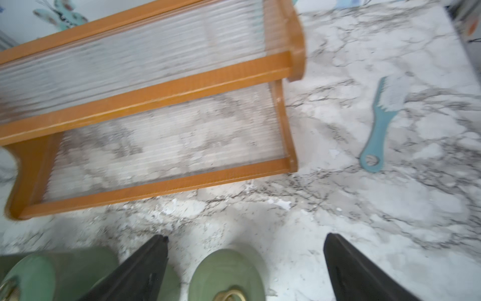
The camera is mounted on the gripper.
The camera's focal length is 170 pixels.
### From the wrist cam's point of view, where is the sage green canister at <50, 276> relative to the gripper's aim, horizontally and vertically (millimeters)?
left by 199; down by 100

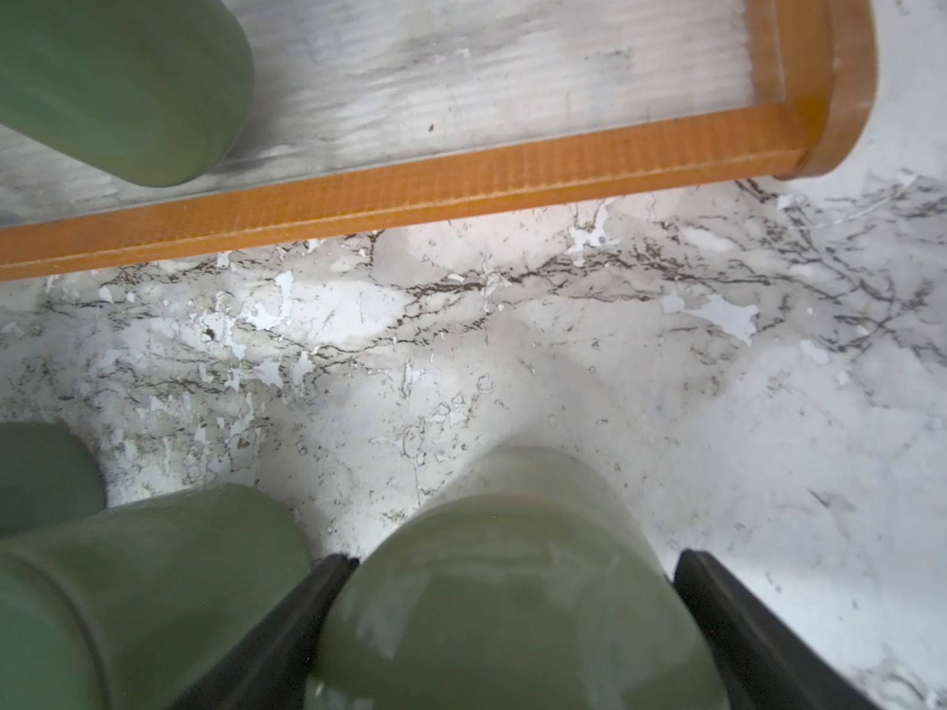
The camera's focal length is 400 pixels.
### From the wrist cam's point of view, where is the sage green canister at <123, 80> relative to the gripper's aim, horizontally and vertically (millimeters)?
left by 112; up by 102

